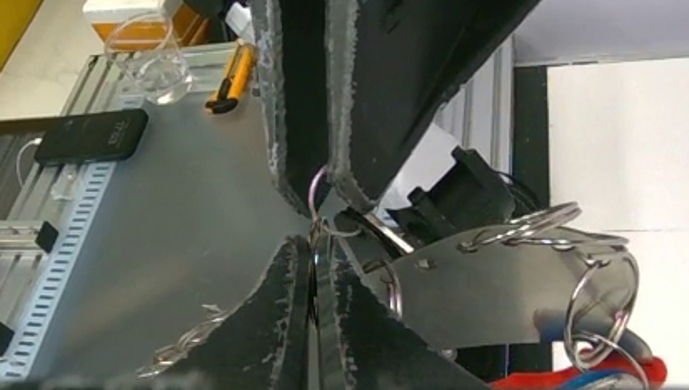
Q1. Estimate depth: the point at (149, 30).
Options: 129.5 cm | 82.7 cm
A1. 129.5 cm

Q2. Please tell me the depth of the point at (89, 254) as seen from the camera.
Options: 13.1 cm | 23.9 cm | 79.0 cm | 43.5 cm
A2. 79.0 cm

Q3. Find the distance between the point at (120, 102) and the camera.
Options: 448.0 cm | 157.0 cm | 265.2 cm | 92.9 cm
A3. 92.9 cm

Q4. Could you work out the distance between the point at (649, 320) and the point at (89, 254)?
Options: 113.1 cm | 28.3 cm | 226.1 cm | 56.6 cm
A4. 56.6 cm

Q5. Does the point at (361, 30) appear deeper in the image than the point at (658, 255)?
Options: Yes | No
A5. No

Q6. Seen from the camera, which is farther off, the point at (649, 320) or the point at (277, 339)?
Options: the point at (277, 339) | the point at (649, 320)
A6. the point at (649, 320)

